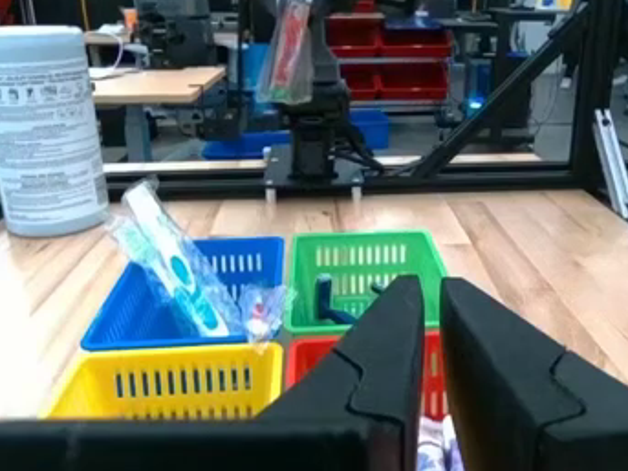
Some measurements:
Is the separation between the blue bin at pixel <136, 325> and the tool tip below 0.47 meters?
Yes
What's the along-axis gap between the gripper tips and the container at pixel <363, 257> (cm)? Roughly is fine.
Roughly 35 centimeters
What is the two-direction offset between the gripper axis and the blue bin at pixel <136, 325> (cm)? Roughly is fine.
Left 17 centimeters, then down 15 centimeters
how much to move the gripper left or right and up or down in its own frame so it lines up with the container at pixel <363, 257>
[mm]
Left 24 millimeters, then down 153 millimeters
